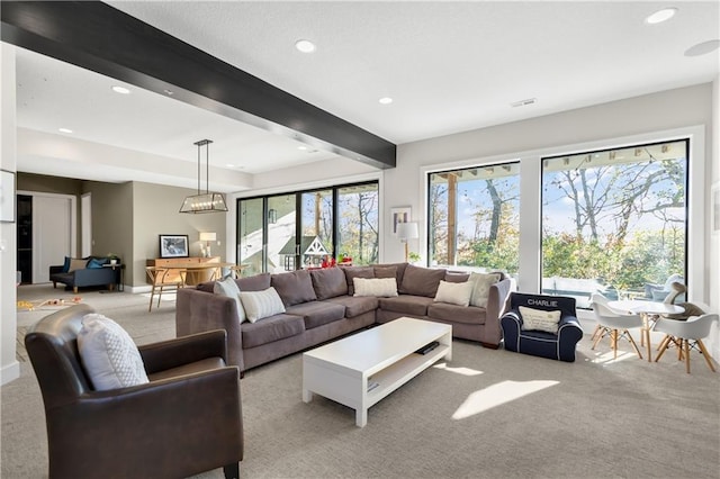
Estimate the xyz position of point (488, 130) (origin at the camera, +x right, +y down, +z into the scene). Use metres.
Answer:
(1.97, -1.66, 5.14)

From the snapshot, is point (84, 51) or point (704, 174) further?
point (704, 174)

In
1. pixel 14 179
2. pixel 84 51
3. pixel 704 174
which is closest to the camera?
pixel 84 51

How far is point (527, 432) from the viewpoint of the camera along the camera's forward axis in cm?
213

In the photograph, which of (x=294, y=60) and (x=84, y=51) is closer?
(x=84, y=51)

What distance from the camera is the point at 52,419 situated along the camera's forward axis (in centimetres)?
133

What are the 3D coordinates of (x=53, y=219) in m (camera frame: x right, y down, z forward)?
(-8.42, -0.54, 9.21)

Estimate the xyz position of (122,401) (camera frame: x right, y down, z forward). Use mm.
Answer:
(-1004, 686, 1416)

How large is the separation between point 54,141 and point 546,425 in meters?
7.47

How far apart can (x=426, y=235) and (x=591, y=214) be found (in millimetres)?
2337

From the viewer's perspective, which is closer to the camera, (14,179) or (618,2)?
(618,2)

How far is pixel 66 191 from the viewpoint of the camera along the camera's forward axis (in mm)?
9438

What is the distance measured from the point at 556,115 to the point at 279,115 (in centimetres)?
369

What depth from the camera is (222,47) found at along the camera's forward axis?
9.68ft

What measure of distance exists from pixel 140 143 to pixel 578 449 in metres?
7.10

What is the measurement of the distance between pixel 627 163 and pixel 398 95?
120 inches

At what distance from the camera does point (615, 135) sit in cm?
417

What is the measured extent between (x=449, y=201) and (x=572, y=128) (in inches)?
77.4

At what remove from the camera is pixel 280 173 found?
318 inches

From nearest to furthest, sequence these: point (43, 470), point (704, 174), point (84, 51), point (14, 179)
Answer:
point (43, 470) → point (84, 51) → point (14, 179) → point (704, 174)

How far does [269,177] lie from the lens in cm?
834

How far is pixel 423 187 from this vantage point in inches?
226

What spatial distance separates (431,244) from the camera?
19.0 feet
